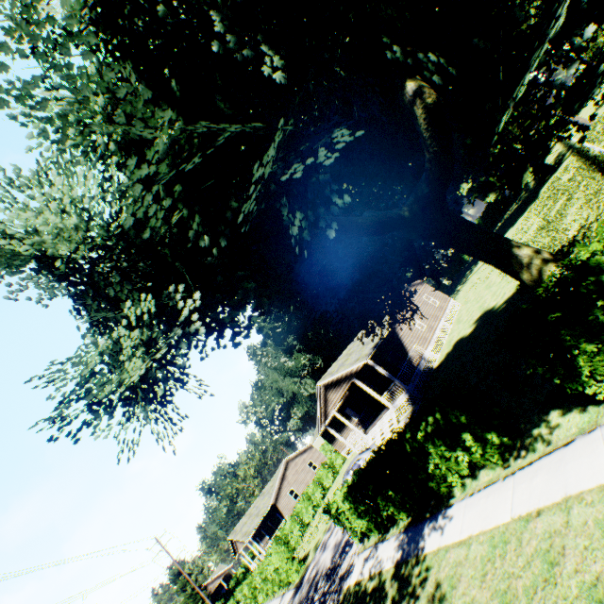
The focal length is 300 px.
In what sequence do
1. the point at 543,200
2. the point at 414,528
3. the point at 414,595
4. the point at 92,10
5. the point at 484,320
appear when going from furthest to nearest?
1. the point at 543,200
2. the point at 484,320
3. the point at 414,528
4. the point at 414,595
5. the point at 92,10

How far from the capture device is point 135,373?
4516 mm

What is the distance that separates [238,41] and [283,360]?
5346 cm

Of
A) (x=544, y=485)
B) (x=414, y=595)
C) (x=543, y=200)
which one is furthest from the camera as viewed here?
(x=543, y=200)

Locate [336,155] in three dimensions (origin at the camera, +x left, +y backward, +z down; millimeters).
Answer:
(-342, -3000, -1458)

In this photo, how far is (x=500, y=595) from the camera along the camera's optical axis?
17.0 ft

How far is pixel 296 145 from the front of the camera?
163 inches

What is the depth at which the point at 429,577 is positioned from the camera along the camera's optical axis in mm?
7285

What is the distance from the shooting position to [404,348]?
84.3ft

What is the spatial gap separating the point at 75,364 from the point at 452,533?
969cm

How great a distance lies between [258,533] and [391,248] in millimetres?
59200

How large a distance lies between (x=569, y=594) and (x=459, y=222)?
6.64m

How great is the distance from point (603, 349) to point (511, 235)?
29643 mm

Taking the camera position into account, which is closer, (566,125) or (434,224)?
(566,125)

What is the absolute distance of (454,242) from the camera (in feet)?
24.1

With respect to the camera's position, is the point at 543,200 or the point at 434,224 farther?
the point at 543,200

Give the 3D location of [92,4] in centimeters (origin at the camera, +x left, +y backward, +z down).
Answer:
(246, -354, -349)

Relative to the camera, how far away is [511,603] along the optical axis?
192 inches

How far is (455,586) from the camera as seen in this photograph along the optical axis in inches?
248

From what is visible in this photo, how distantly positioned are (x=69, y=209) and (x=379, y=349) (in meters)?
25.7

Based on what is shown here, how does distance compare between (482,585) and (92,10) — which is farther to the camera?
(482,585)

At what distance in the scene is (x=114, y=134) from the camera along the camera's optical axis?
15.5 ft

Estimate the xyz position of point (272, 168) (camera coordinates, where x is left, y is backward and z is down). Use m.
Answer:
(0.37, -3.81, -1.68)
